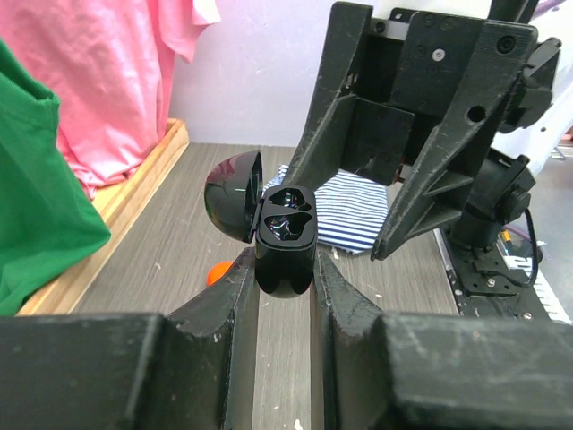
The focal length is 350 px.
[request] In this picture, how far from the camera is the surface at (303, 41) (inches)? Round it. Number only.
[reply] 25
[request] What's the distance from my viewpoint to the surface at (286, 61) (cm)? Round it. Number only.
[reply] 65
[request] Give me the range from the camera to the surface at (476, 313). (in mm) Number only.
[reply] 428
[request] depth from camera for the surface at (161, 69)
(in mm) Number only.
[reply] 576
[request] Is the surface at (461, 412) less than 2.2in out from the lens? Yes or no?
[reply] Yes.
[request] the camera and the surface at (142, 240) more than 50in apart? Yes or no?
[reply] No.
